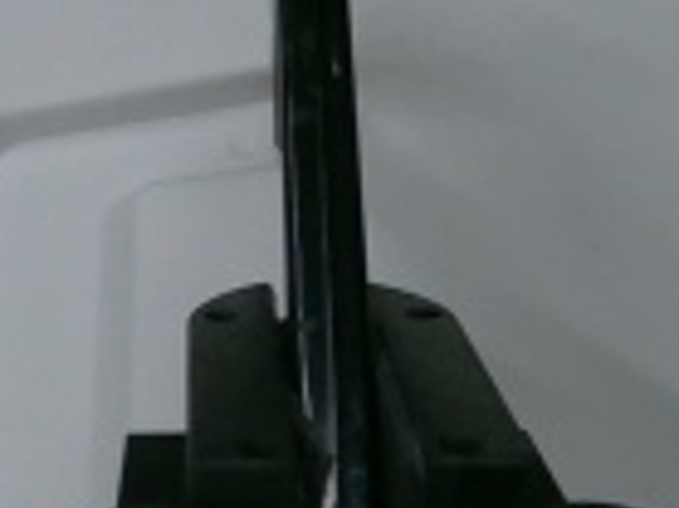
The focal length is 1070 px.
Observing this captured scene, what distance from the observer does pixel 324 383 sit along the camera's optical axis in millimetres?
87

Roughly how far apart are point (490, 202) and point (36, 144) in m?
0.071

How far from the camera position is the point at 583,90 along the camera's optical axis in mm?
149

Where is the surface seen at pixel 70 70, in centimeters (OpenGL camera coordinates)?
(-4.2, 2.8, -16.3)

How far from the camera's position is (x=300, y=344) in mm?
89

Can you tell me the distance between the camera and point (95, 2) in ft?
0.548

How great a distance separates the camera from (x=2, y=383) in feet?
0.498

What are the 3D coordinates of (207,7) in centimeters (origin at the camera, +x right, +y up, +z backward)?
(-2.1, 3.8, -16.3)

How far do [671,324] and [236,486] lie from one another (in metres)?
0.080

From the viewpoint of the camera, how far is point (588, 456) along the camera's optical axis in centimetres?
13.5

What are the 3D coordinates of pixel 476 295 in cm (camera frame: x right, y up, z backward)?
(1.8, -0.6, -14.4)

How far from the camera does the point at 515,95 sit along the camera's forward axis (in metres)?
0.151

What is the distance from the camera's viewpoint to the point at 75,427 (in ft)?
0.477

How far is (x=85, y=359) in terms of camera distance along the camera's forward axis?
15.0cm

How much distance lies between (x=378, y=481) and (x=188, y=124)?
9.1 centimetres

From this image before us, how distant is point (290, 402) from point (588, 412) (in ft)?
0.208
